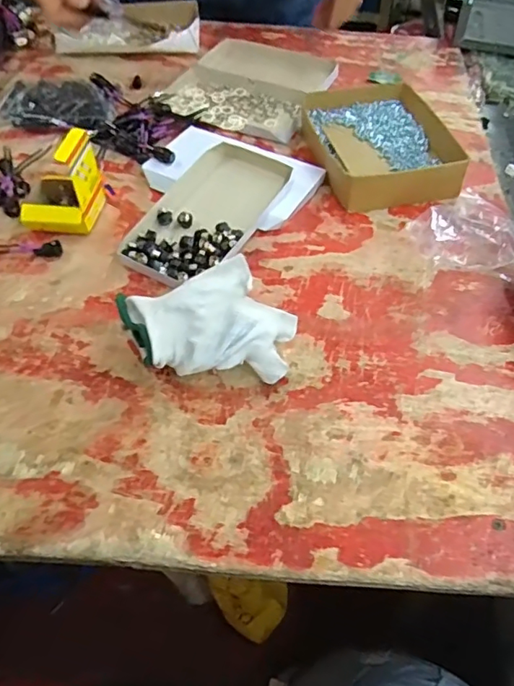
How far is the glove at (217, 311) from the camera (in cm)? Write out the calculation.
Edge pixels: (120, 318), (297, 318)
True size ≈ 13.4 cm
Size in the image = 297 − 120 = 177 px
Focal length ≈ 530 px
Distance = focal length × true size / size in the image = 530 × 13.4 / 177 = 40.1 cm
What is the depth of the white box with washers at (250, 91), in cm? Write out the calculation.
Edge pixels: (162, 93), (337, 65)
True size ≈ 22.4 cm
Size in the image = √((337 − 162)² + (93 − 65)²) = 177 px
Distance = focal length × true size / size in the image = 530 × 22.4 / 177 = 67.1 cm
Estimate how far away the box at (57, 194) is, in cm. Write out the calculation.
Edge pixels: (88, 132), (29, 229)
True size ≈ 10.3 cm
Size in the image = √((88 − 29)² + (229 − 132)²) = 114 px
Distance = focal length × true size / size in the image = 530 × 10.3 / 114 = 47.9 cm
